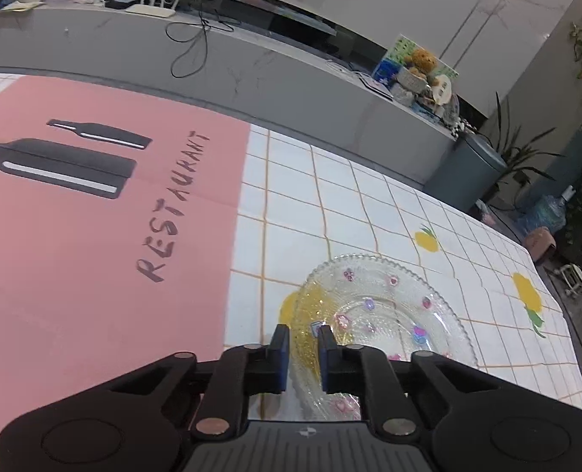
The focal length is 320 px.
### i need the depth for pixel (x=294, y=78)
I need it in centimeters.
111.8 cm from the camera.

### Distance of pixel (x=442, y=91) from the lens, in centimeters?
128.3 cm or so.

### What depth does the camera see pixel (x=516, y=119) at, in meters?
Close to 1.416 m.

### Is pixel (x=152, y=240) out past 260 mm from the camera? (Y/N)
N

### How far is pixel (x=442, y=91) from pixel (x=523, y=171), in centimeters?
Straight line: 98.4 cm.

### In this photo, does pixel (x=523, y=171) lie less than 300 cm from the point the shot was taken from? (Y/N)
Y

